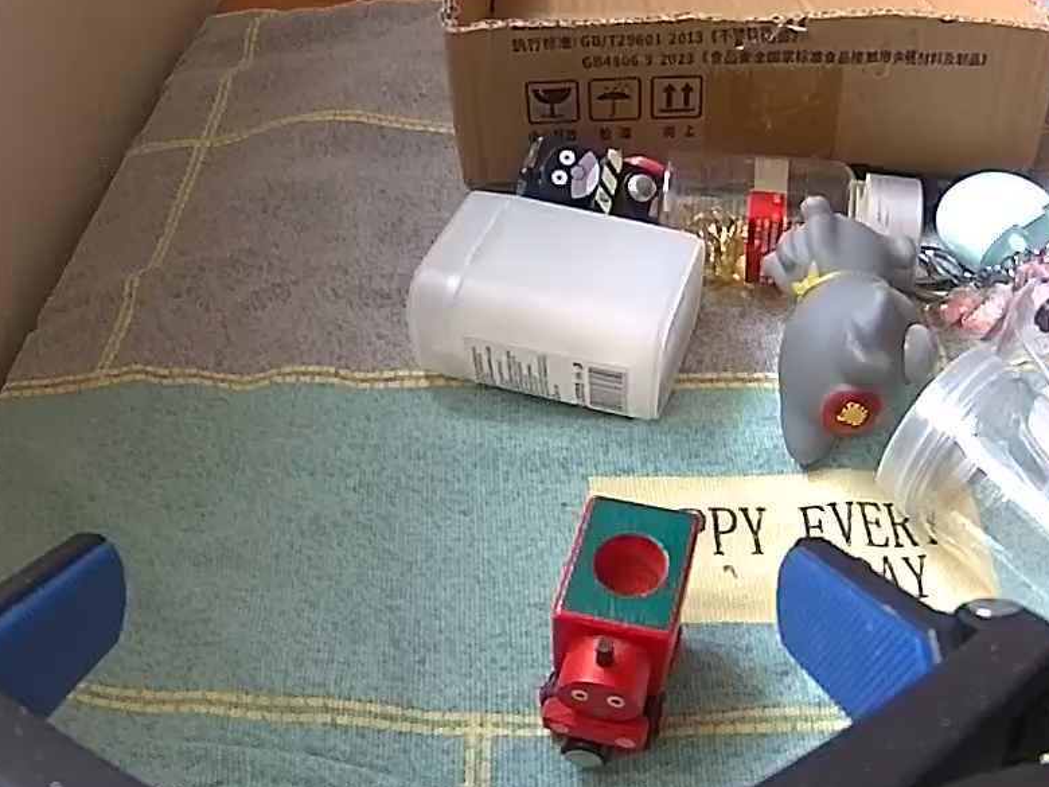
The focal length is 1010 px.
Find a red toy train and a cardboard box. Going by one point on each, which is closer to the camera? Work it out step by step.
Red toy train: pixel (624, 584), depth ≈ 22.6 cm
Cardboard box: pixel (669, 50), depth ≈ 36.2 cm
Compare the depths: 22.6 < 36.2
Closer: red toy train
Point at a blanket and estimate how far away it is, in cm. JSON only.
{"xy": [340, 536], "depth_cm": 29.2}
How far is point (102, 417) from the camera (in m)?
0.337
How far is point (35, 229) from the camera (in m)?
0.405
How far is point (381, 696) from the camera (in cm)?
24.9
